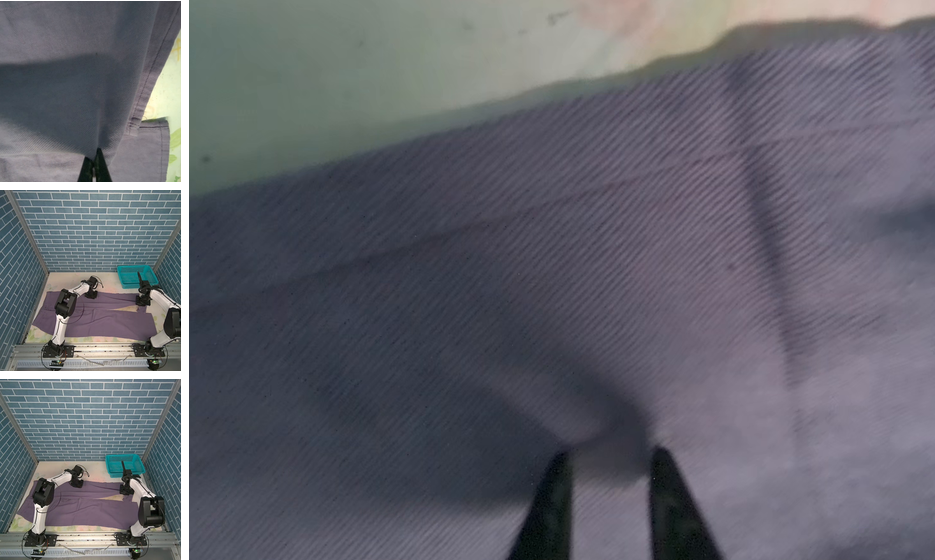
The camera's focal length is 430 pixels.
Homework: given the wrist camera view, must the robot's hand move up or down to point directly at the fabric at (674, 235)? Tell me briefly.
Direction: up.
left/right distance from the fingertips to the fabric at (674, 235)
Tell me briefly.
From here, 1.4 centimetres to the right.
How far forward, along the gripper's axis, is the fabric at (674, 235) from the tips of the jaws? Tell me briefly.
Roughly 1.6 centimetres ahead of the tips.
